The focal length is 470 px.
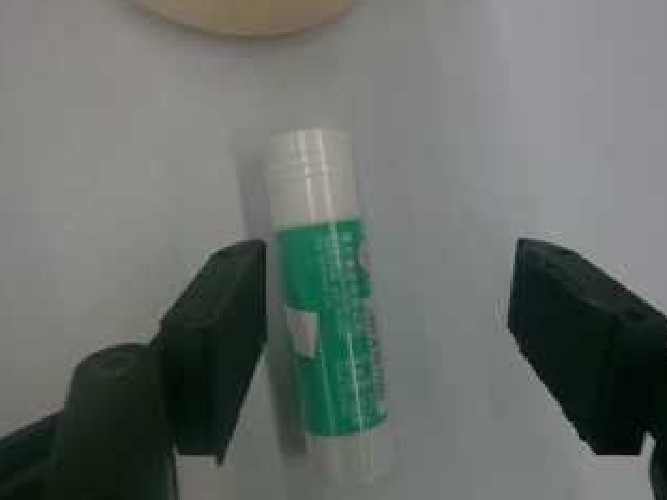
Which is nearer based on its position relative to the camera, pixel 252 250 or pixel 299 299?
pixel 252 250

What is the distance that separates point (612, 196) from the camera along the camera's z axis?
175 millimetres

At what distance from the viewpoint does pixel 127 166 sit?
13.6 centimetres

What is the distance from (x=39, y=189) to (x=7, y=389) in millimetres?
55

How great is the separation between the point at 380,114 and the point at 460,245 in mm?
52

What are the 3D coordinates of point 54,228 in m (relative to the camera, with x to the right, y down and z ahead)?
(-0.077, -0.006, 0.131)

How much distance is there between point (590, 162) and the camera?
0.568 ft

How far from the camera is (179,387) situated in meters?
0.070

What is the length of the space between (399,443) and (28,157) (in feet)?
0.460

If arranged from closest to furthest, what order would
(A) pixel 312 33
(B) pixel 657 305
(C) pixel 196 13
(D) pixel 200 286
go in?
(D) pixel 200 286 → (C) pixel 196 13 → (A) pixel 312 33 → (B) pixel 657 305

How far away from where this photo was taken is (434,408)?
0.156 m

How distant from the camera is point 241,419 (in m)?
0.142

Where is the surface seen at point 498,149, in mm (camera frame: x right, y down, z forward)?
(59, -36, 164)

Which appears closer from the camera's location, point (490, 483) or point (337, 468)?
point (337, 468)

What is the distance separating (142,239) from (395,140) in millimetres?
85

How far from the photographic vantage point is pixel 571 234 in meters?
0.170

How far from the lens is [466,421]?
15.9cm

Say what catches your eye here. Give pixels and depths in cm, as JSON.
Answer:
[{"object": "glue stick", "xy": [337, 331], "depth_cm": 12.5}]
